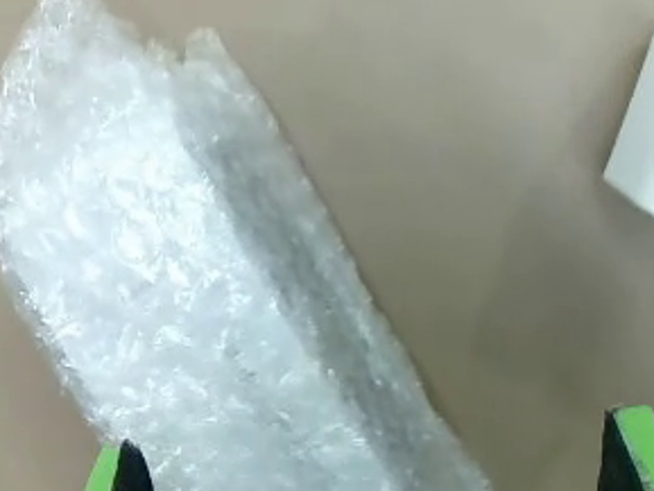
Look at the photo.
> From this vantage point, how far off is pixel (259, 32)?
Pixel (259, 32) sits about 223 mm away.
> Please report the distance between the lens and pixel (406, 440).
I'd say 189 mm.
> Distance from pixel (417, 234) to pixel (259, 32)?
That's roughly 72 mm.
> What's the z-distance of pixel (557, 26) from the camera?
Somewhere near 213 mm.
> What depth does the camera see pixel (446, 73) at?
219 mm.
> From the camera, how far is pixel (449, 469)?
That's 216 mm.
> How far is pixel (333, 130) from where the picture was taken?
226 mm, roughly.
> the depth at pixel (417, 234)?
Roughly 229 mm from the viewpoint.
